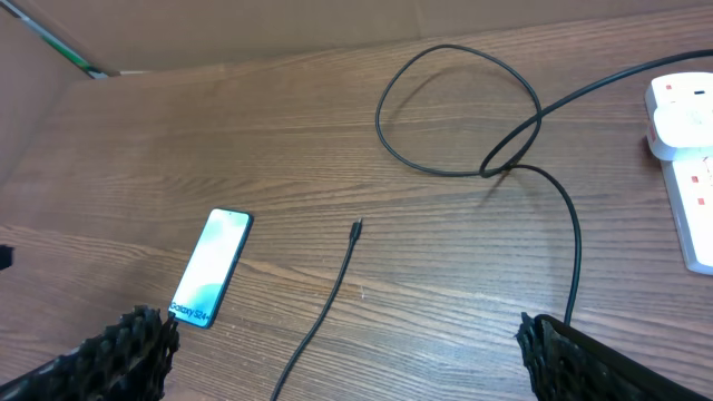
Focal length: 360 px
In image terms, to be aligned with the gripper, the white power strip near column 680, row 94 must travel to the left.
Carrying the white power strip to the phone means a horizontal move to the left in the frame.
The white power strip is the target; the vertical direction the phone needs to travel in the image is up.
